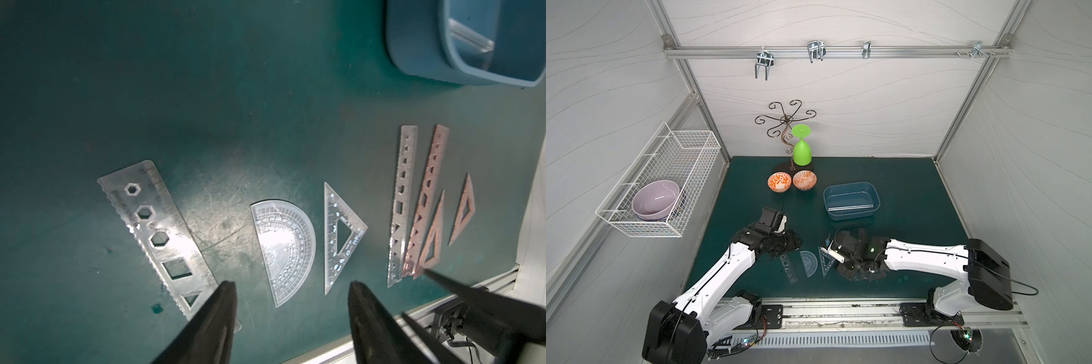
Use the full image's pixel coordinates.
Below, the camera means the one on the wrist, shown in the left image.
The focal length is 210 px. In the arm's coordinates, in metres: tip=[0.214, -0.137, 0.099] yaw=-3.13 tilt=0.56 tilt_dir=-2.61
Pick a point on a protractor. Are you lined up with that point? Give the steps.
Protractor: at (285, 248)
Going straight down, the gripper lands at: (241, 222)
Error right in the picture ≈ 0.041 m
Error up in the picture ≈ -0.034 m
Picture right, in the arm's axes = (cos(yaw), sin(yaw)) = (cos(-3.13), sin(-3.13)) = (-1.000, -0.012)
Picture up, in the arm's axes = (-sin(yaw), cos(yaw)) = (0.012, -1.000)
Move = error right × picture right + error up × picture up = 0.041 × (-1.000, -0.012) + (-0.034) × (0.012, -1.000) = (-0.041, 0.034) m
Goal = tip + move = (0.214, -0.137) + (-0.041, 0.034) = (0.173, -0.103) m
Distance to move = √((-0.041)² + 0.034²) = 0.053 m
Lined up (within 0.02 m)? 0.053 ≥ 0.02, so no
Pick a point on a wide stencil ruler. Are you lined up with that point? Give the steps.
Wide stencil ruler: at (161, 228)
Going straight down, the gripper lands at: (241, 222)
Error right in the picture ≈ -0.057 m
Error up in the picture ≈ 0.007 m, after correcting for the viewing angle (in raw pixels, the point is below the landing spot)
Picture right, in the arm's axes = (cos(yaw), sin(yaw)) = (cos(-3.13), sin(-3.13)) = (-1.000, -0.012)
Picture up, in the arm's axes = (-sin(yaw), cos(yaw)) = (0.012, -1.000)
Move = error right × picture right + error up × picture up = -0.057 × (-1.000, -0.012) + 0.007 × (0.012, -1.000) = (0.057, -0.006) m
Goal = tip + move = (0.214, -0.137) + (0.057, -0.006) = (0.271, -0.143) m
Distance to move = √(0.057² + (-0.006)²) = 0.057 m
Lined up (within 0.02 m)? 0.057 ≥ 0.02, so no
